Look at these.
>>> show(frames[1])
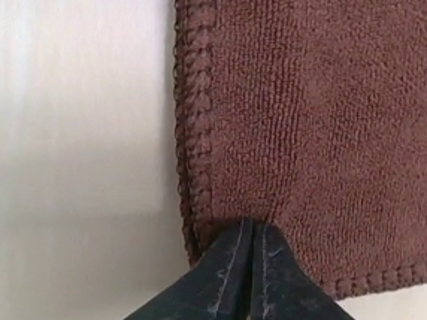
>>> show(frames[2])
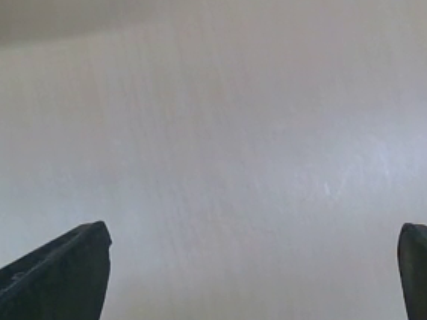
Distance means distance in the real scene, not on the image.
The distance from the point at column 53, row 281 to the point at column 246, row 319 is 0.189 m.
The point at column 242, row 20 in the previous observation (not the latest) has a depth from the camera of 0.130 m.
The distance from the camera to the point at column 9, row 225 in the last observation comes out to 0.287 m.
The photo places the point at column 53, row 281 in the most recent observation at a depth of 0.116 m.
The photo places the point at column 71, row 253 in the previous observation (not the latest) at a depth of 0.145 m.
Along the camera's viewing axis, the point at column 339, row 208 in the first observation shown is 0.154 m out.
